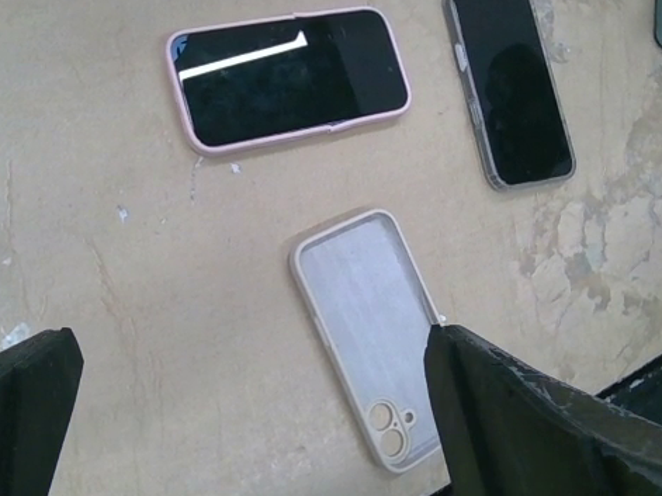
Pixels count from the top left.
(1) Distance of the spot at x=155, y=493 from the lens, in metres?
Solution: It's roughly 0.315 m from the lens.
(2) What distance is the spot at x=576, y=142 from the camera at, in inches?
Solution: It's 18.3 in away.
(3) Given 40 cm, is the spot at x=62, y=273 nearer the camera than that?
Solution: Yes
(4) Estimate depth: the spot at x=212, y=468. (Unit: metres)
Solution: Somewhere near 0.329 m.
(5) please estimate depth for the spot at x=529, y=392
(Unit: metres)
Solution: Roughly 0.100 m.
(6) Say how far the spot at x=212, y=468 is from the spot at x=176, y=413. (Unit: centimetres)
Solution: Estimated: 3.7 cm.
